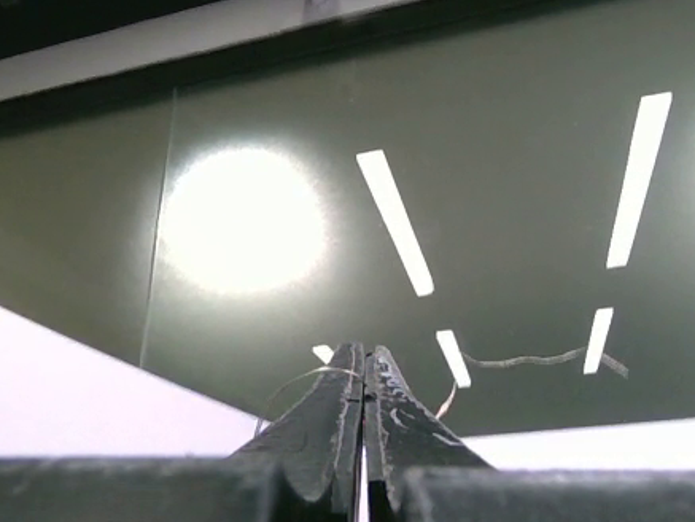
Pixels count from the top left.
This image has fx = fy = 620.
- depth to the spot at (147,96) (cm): 153
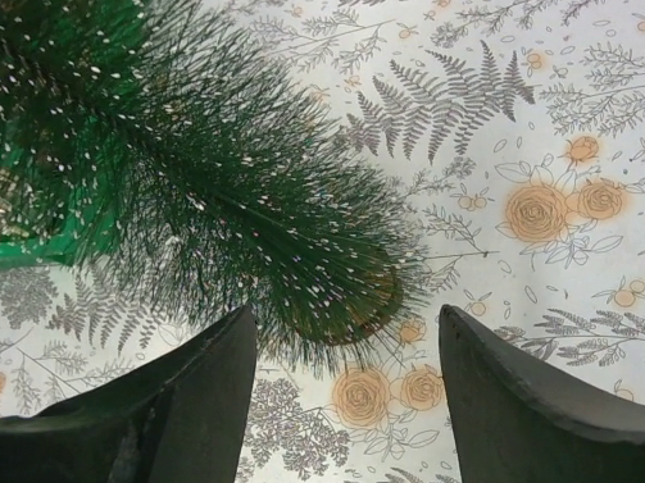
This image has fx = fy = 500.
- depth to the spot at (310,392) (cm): 35
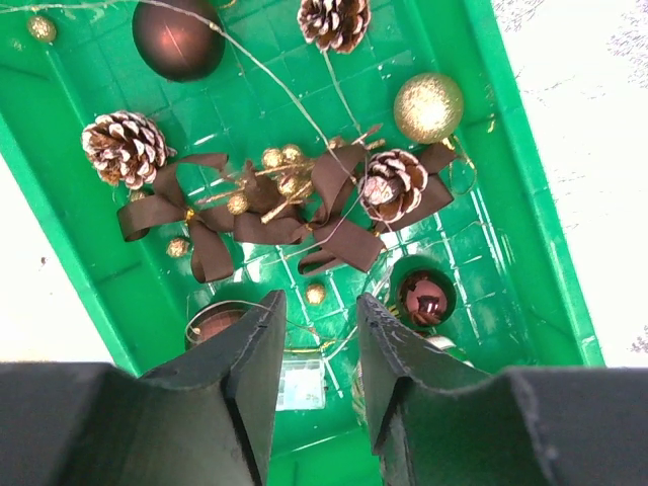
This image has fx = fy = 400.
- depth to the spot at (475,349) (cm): 27
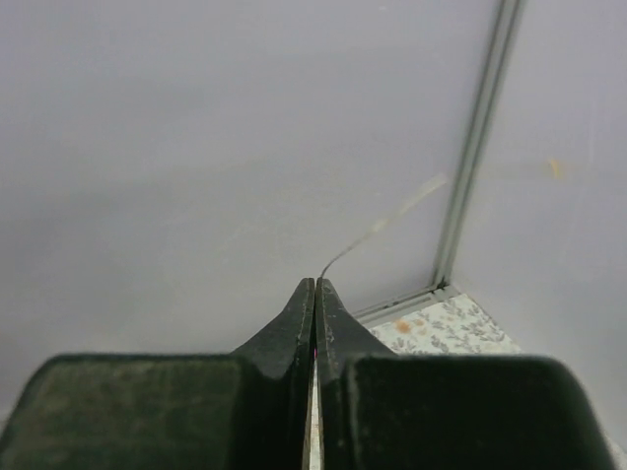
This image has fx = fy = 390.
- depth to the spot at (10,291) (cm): 55
